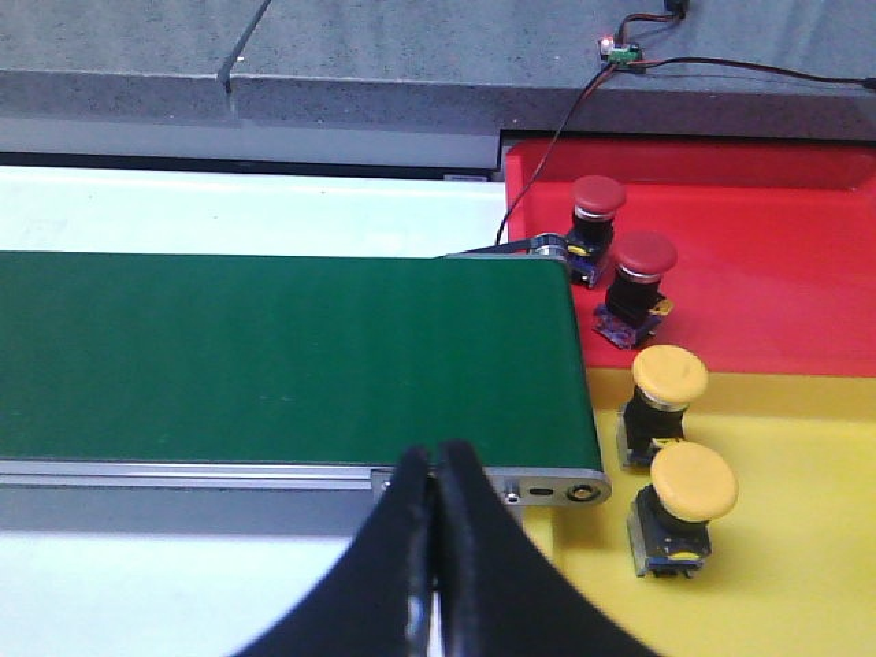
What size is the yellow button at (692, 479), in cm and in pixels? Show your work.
Actual span ≈ 3.6 cm
Edge pixels: (675, 444), (712, 518)
Apparent span = √((712 − 675)² + (518 − 444)²) = 83 px
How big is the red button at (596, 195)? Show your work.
Actual span ≈ 3.4 cm
Edge pixels: (572, 195), (624, 195)
Apparent span = 624 − 572 = 52 px
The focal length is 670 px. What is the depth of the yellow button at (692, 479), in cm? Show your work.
Distance from the camera = focal length × actual span / apparent span = 670 × 3.6 / 83 = 29.1 cm
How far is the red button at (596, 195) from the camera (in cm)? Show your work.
Distance from the camera = focal length × actual span / apparent span = 670 × 3.4 / 52 = 43.8 cm
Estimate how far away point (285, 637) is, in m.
0.06
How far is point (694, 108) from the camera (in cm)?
53.0
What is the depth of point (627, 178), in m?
0.59
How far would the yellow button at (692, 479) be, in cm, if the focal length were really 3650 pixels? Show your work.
Distance from the camera = focal length × actual span / apparent span = 3650 × 3.6 / 83 = 158.3 cm
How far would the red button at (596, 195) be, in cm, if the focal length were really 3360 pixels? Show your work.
Distance from the camera = focal length × actual span / apparent span = 3360 × 3.4 / 52 = 219.7 cm
